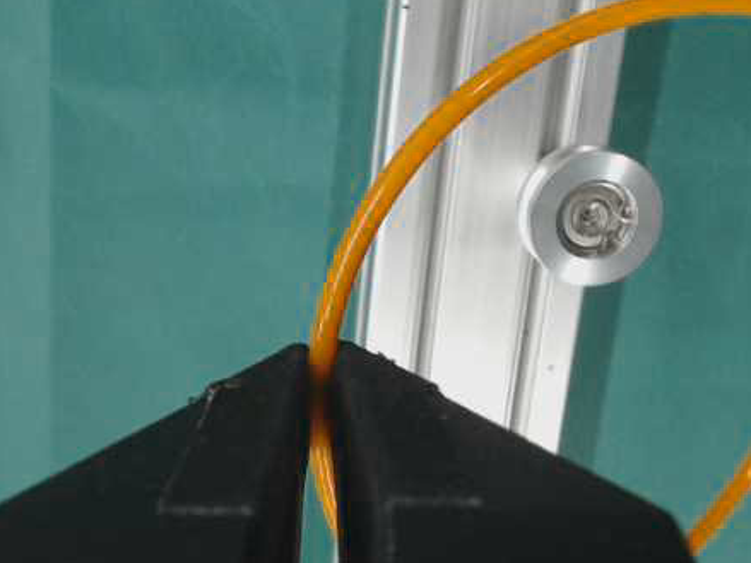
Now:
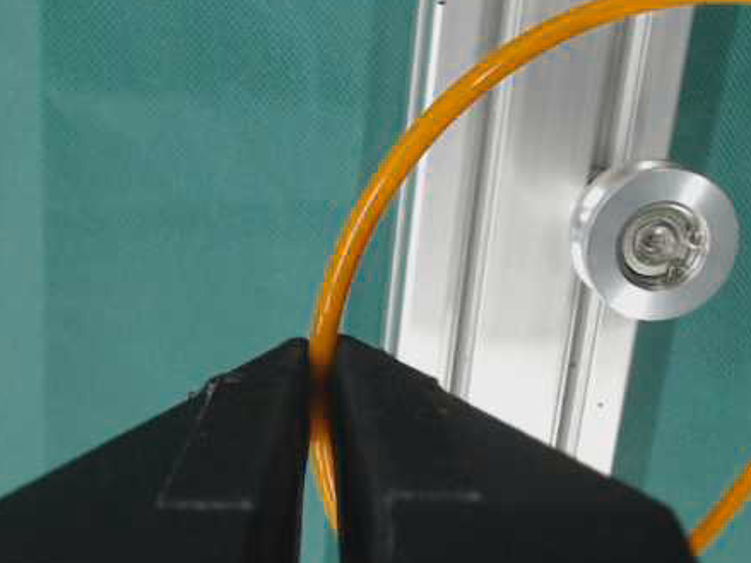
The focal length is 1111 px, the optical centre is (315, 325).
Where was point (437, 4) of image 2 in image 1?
[402, 8]
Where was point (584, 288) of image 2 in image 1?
[534, 262]
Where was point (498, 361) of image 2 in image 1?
[460, 328]
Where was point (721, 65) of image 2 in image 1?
[658, 63]
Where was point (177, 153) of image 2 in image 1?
[171, 142]
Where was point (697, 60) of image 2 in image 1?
[636, 59]
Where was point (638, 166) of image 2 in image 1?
[578, 150]
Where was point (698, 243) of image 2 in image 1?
[629, 217]
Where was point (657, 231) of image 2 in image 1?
[592, 207]
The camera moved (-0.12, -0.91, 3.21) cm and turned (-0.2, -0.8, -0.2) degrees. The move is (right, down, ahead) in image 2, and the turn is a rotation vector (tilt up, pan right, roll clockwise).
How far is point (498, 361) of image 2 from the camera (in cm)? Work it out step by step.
Match in image 1: (460, 328)
Lens distortion: small
Without the rotation = (460, 328) rotated by (0.2, 0.8, 0.2) degrees = (476, 325)
Disparity in y = 325 − 361 = -36 px
Pixels from centre = 325 − 325 = 0 px
Depth = (focal length × move down − pixels from centre × move ahead) / disparity = (1111 × (-0.91) − 0 × 3.21) / (-36) = (-1011.01 − 0) / (-36) = -1011.01 / (-36) = 28.1 cm
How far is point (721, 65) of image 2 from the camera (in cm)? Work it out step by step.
Match in image 1: (658, 63)
Lens distortion: small
Without the rotation = (658, 63) rotated by (0.2, 0.8, 0.2) degrees = (676, 59)
Disparity in x = 676 − 721 = -45 px
Pixels from centre = 676 − 315 = 361 px
Depth = (focal length × move right − pixels from centre × move ahead) / disparity = (1111 × (-0.12) − 361 × 3.21) / (-45) = (-133.32 − 1158.81) / (-45) = -1292.13 / (-45) = 28.7 cm
